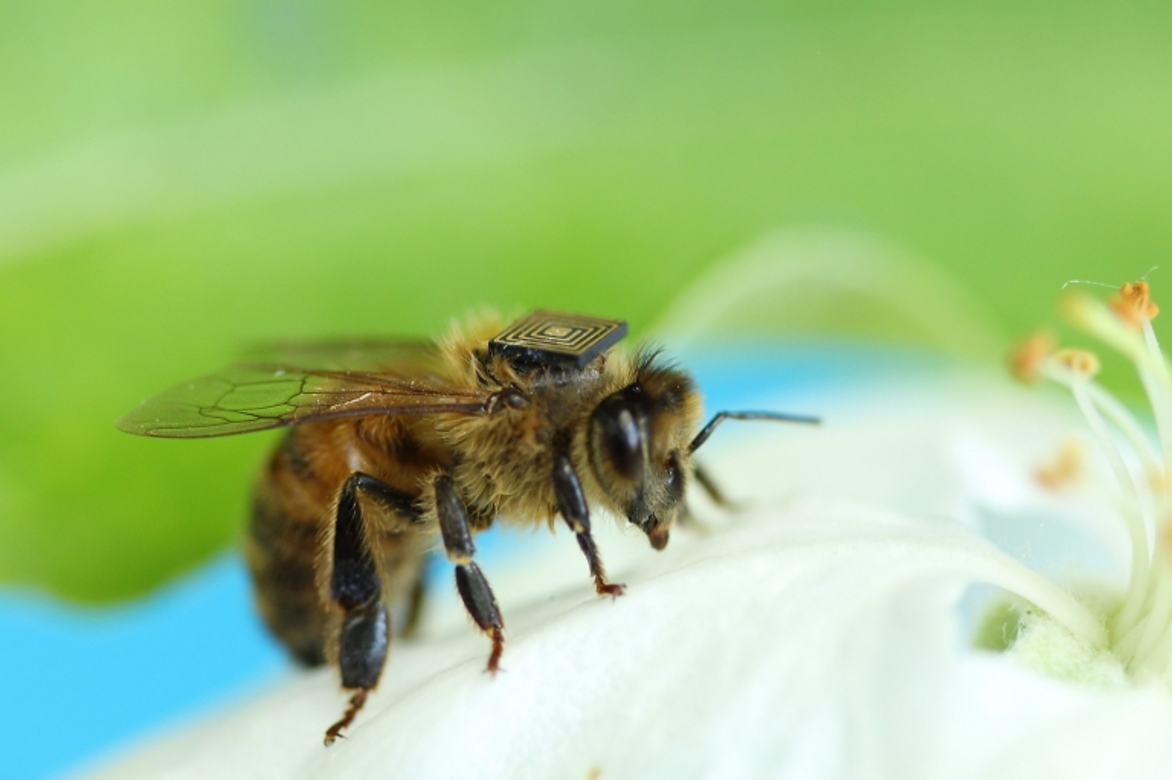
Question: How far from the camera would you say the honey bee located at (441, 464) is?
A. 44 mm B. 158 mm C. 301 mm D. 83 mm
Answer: A

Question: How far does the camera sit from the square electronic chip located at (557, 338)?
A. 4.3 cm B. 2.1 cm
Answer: A

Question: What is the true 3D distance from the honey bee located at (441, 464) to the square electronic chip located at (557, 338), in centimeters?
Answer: 0.4 cm.

